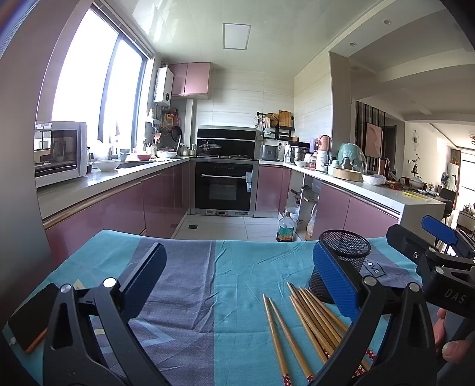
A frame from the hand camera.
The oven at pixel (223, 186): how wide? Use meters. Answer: 0.89 meters.
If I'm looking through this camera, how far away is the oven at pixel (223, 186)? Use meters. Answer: 2.44 meters.
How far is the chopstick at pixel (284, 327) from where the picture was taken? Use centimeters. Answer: 18 centimeters.
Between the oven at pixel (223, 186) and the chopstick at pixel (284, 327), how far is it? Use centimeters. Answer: 228 centimeters.
